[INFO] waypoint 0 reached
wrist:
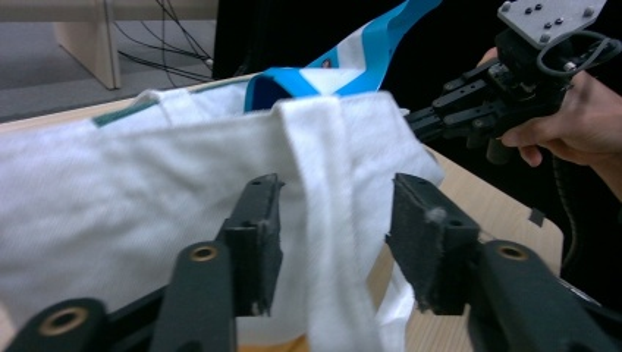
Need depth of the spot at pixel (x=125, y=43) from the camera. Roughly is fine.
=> about 169 cm
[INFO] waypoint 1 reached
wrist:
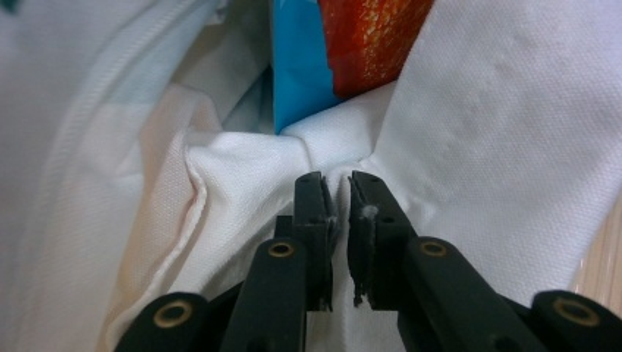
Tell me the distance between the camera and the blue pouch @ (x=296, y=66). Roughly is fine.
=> about 9 cm
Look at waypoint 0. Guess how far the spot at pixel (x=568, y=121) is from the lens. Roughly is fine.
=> about 25 cm
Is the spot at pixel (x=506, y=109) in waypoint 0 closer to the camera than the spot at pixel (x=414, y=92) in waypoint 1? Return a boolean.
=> false
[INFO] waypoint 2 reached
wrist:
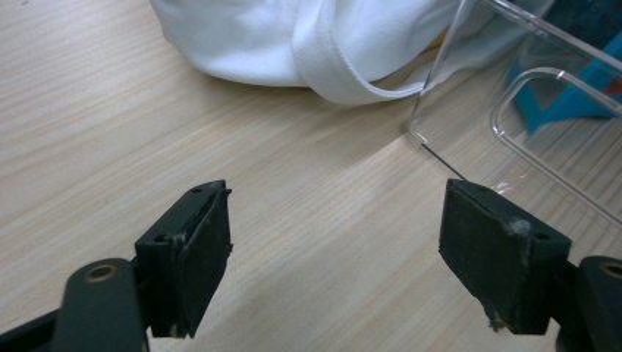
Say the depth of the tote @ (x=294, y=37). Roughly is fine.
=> about 15 cm
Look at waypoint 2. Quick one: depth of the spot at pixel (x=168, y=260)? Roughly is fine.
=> about 6 cm
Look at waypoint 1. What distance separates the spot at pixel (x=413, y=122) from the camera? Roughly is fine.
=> about 9 cm
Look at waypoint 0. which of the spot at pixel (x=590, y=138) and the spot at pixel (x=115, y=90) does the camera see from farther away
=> the spot at pixel (x=115, y=90)
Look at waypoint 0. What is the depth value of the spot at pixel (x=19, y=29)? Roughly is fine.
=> about 147 cm
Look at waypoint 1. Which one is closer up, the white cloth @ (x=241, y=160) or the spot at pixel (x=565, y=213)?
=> the spot at pixel (x=565, y=213)
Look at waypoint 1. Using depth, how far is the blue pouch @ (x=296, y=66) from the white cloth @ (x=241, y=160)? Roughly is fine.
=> about 3 cm
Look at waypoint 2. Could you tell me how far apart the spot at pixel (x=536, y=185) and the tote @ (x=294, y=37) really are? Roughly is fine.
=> about 14 cm
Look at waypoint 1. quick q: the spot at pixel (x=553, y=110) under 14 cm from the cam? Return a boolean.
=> true
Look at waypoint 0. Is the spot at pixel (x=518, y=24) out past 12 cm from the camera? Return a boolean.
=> true
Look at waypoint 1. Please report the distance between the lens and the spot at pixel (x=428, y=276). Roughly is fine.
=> about 6 cm
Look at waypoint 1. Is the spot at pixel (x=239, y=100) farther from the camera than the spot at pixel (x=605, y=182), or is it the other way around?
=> the spot at pixel (x=239, y=100)
